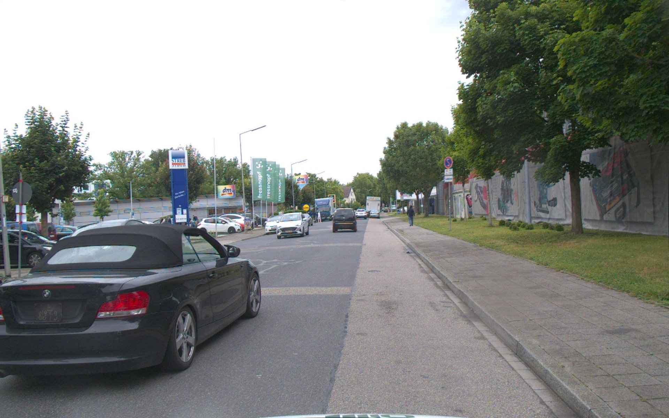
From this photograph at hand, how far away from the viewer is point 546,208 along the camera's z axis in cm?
2863

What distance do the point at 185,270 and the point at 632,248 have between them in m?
11.4

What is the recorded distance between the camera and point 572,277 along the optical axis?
10.1 m

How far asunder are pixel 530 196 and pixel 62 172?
2238cm

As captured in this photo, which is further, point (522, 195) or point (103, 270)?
point (522, 195)

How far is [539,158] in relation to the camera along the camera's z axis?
18.7m

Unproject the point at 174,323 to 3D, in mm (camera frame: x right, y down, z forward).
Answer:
(-1535, 1044, 5222)

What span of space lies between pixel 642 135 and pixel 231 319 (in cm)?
780

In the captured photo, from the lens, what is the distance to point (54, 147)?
83.7ft

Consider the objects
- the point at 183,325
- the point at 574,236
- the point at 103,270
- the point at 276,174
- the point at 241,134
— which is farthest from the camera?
the point at 276,174

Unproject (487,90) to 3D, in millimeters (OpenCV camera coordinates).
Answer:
(4662, -3454, 17737)

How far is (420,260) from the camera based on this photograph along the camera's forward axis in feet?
56.4

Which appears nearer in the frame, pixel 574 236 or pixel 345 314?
pixel 345 314

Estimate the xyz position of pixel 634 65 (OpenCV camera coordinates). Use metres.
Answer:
(5.22, -2.37, 9.97)

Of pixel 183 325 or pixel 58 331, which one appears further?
pixel 183 325

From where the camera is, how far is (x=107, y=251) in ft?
16.4

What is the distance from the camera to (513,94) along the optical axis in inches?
660

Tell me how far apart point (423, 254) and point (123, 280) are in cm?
1370

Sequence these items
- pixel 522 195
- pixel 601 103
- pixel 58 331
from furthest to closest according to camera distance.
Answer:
pixel 522 195
pixel 601 103
pixel 58 331

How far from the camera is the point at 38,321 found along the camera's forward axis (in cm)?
429

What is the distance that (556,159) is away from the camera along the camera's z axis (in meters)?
16.7

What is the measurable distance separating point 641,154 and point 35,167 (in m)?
24.4

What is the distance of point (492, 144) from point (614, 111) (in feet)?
30.2
